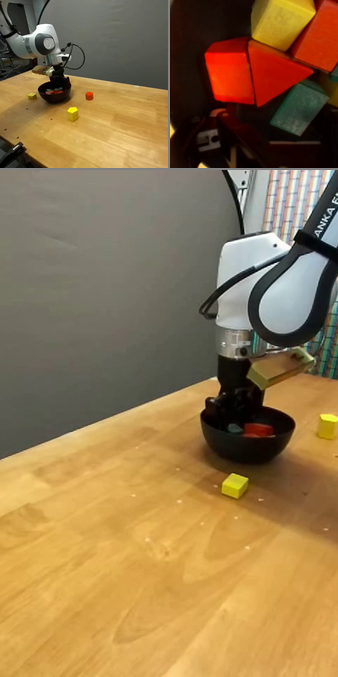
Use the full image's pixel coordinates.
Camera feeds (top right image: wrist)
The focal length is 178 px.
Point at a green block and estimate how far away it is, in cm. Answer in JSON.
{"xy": [299, 109], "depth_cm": 12.8}
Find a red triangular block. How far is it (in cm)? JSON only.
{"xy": [274, 72], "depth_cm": 11.0}
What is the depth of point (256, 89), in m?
0.117
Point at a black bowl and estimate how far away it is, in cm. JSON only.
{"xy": [182, 48], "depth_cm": 10.5}
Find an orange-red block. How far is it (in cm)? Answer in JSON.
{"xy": [330, 36], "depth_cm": 10.1}
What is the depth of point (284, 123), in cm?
13.5
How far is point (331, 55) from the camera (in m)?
0.105
